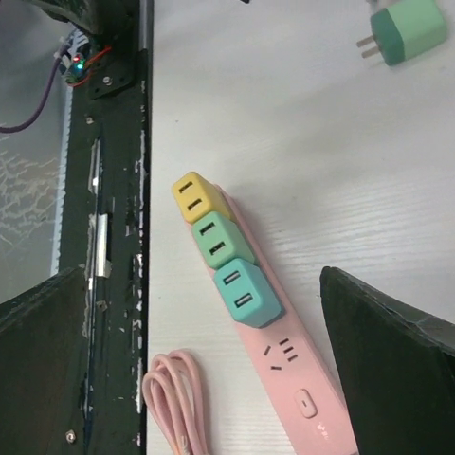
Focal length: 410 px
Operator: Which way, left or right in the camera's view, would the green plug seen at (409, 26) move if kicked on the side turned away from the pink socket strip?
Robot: left
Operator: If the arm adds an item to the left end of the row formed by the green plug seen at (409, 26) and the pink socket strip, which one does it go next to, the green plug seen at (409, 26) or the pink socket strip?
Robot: the pink socket strip
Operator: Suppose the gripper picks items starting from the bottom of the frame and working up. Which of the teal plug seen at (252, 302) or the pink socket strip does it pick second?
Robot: the teal plug
